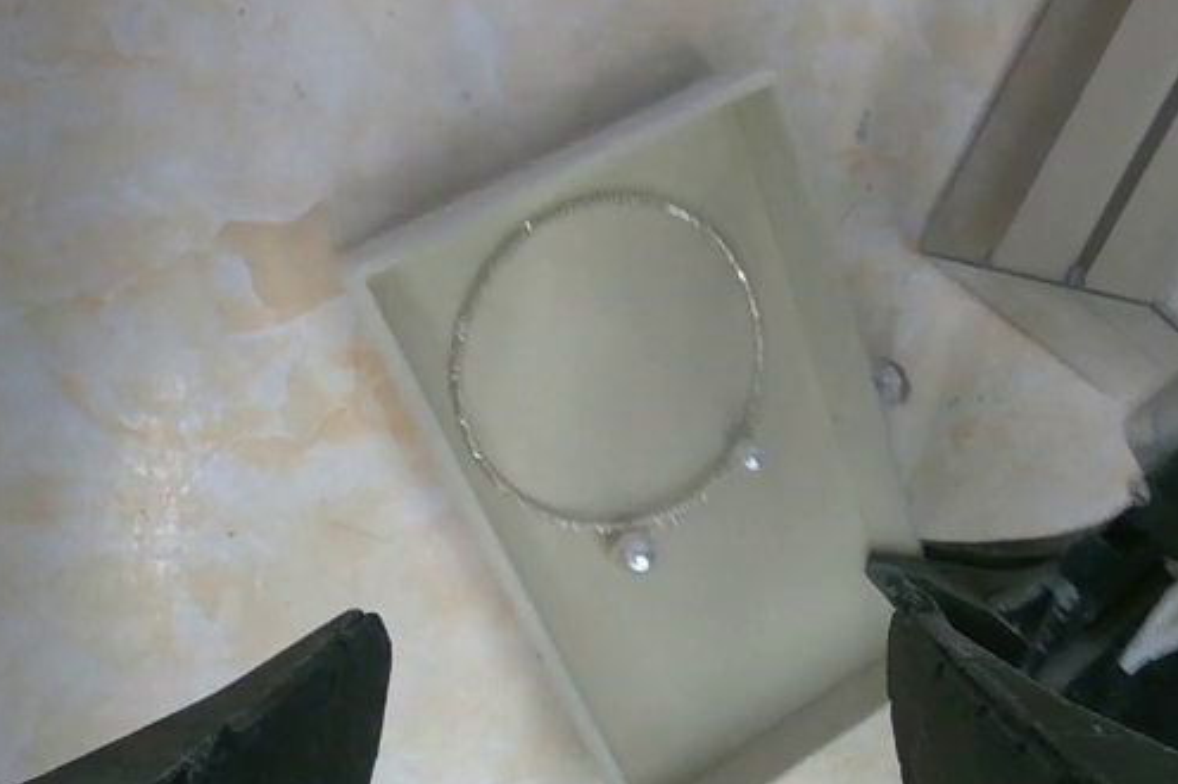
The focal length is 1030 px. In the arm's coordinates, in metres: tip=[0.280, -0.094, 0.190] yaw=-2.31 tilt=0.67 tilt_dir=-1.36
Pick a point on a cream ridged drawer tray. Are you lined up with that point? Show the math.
Cream ridged drawer tray: at (609, 307)
Where the gripper would land, going straight down: (381, 371)
Gap right in the image: about 0.071 m
Gap up in the image: about 0.014 m
Image right, in the arm's axes = (cos(yaw), sin(yaw)) = (cos(-2.31), sin(-2.31)) = (-0.674, -0.739)
Image up, in the arm's axes = (-sin(yaw), cos(yaw)) = (0.739, -0.674)
Move = gap right * image right + gap up * image up = 0.071 * (-0.674, -0.739) + 0.014 * (0.739, -0.674) = (-0.038, -0.062) m
New position = tip + move = (0.280, -0.094) + (-0.038, -0.062) = (0.242, -0.156) m
Length of the move = sqrt((-0.038)^2 + (-0.062)^2) = 0.073 m
Lined up (within 0.02 m)? 0.073 >= 0.02, so no
